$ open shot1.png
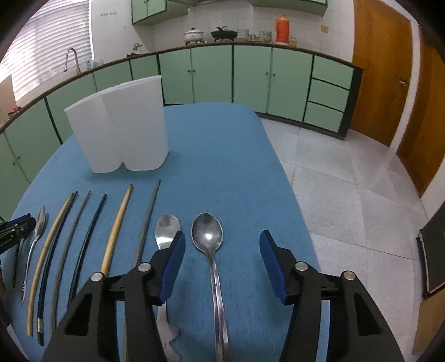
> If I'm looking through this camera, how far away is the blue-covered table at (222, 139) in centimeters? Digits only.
27.9
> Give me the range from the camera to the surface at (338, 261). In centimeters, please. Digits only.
59.9
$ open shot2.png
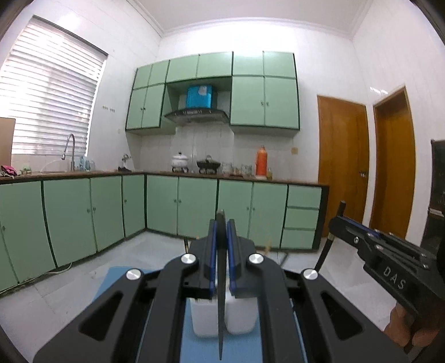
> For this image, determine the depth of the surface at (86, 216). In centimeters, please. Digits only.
115.4
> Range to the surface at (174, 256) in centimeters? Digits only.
156.1
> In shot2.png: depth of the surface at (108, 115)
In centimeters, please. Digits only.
186.3
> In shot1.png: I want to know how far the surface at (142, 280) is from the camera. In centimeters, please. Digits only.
6.0
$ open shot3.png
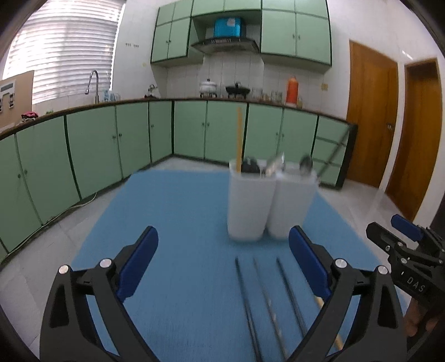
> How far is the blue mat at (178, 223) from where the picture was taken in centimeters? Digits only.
31.6
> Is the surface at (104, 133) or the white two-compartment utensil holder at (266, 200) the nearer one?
white two-compartment utensil holder at (266, 200)
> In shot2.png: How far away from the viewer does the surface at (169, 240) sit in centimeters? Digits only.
194.3
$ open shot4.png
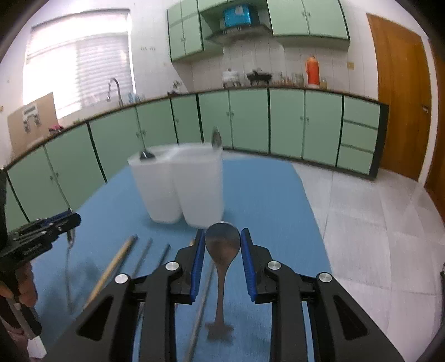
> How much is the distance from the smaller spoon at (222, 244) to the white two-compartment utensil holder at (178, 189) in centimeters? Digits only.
15.5
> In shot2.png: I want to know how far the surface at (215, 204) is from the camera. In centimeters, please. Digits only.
188.5
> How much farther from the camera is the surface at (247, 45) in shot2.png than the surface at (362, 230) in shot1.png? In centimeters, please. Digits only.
152.0
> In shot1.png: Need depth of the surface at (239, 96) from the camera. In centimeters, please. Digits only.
152.5
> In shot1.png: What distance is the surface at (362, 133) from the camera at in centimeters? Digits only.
156.6
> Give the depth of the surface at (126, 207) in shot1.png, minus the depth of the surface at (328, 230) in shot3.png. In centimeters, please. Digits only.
-13.2
